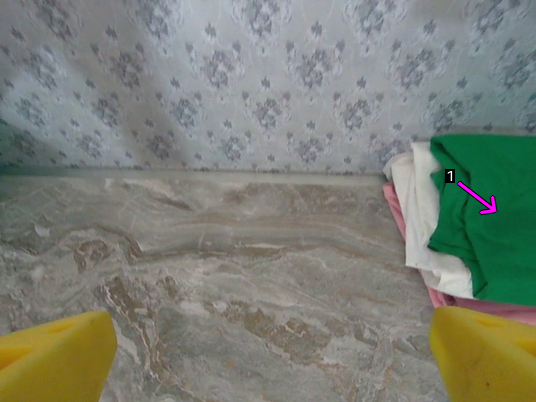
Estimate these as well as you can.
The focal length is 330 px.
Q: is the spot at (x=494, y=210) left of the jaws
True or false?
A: false
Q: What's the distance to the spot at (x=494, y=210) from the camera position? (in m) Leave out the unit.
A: 0.338
